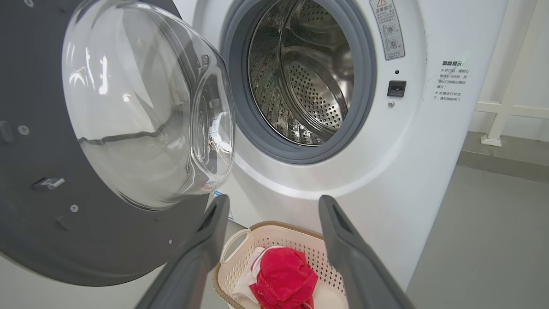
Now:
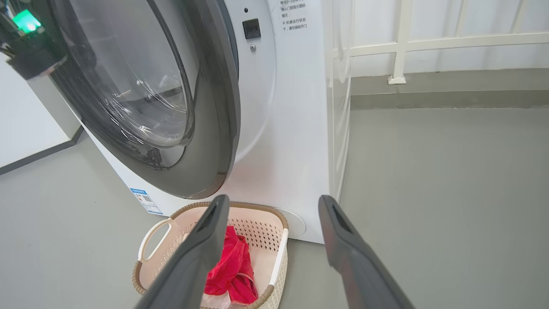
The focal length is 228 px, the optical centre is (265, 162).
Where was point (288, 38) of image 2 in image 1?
[435, 106]
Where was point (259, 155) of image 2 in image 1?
[358, 197]
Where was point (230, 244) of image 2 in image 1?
[304, 272]
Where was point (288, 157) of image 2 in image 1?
[389, 207]
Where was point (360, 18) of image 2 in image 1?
hidden
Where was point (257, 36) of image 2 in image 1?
[400, 95]
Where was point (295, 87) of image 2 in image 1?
[425, 148]
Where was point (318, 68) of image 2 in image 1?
[458, 138]
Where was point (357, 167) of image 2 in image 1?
[435, 225]
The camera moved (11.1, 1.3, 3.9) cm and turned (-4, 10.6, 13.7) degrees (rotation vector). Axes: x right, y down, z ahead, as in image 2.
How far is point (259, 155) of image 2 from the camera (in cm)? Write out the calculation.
Same point in image 1: (358, 197)
Lens distortion: small
With the camera's turn undone = (358, 197) rotated by (4, -10.6, -13.7) degrees = (315, 163)
Disparity in x = 315 - 259 = 56 px
Pixels from centre = 315 - 265 = 50 px
Depth = (focal length × move right - pixels from centre × move ahead) / disparity = (228 × 11.1 - 50 × 3.9) / 56 = (2530.8 - 195) / 56 = 2335.8 / 56 = 41.7 cm
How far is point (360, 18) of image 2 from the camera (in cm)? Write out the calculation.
Same point in image 1: hidden, so can't triangulate
Depth ≈ 94.3 cm
